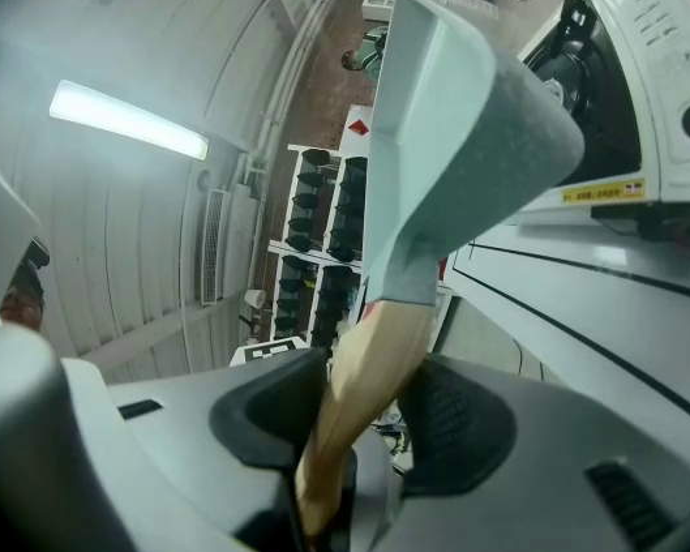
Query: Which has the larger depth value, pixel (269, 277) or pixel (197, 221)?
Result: Pixel (269, 277).
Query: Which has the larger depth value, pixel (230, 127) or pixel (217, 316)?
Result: Pixel (217, 316).
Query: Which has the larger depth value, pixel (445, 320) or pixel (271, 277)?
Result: Pixel (271, 277).
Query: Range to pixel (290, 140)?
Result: 7.2 ft.
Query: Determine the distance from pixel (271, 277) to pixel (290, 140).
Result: 6.1 ft.
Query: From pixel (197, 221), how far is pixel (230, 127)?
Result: 3.6 ft.
